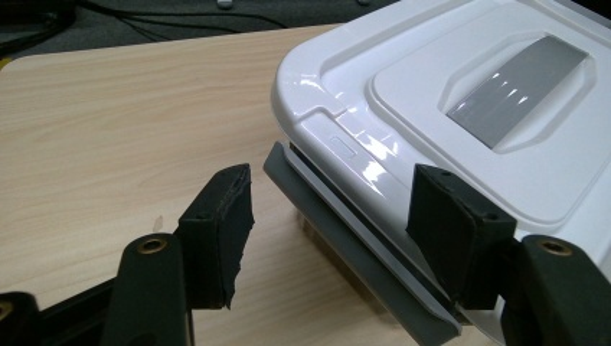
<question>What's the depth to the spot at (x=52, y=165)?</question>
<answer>around 24.2 cm</answer>
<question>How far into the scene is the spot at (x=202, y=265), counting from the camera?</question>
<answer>around 7.2 cm</answer>
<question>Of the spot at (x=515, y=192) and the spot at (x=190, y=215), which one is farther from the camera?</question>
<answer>the spot at (x=515, y=192)</answer>
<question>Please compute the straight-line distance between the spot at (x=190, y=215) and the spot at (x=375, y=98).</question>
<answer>around 9.2 cm</answer>
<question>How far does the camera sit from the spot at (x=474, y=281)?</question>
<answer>around 7.1 cm</answer>
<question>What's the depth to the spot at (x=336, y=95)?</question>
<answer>around 13.5 cm</answer>
